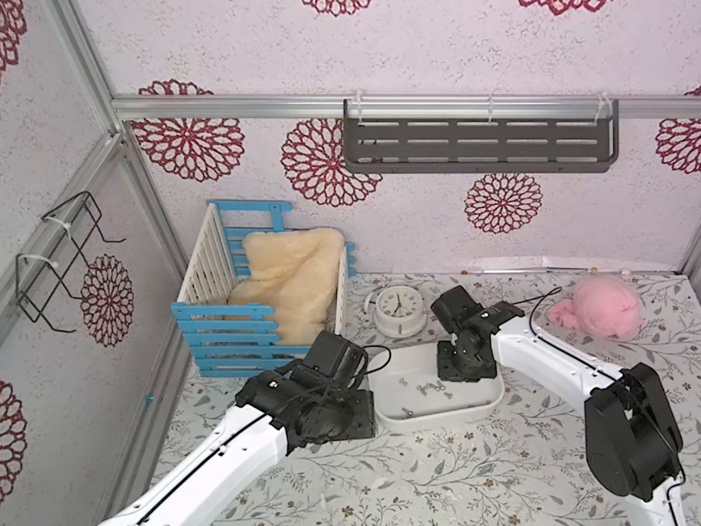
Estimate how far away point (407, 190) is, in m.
1.12
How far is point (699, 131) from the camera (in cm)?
101.7
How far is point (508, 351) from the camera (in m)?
0.70
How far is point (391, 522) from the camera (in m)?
0.88
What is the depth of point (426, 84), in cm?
94.6
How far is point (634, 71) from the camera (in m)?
0.93
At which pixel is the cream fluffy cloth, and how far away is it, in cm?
(296, 272), 111.1 cm
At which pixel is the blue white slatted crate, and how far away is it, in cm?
(228, 341), 112.2 cm
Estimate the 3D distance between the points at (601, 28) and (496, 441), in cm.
72.7
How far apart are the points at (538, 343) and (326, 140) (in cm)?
61.9
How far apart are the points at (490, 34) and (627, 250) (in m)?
0.61
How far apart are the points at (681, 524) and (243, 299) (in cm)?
91.8
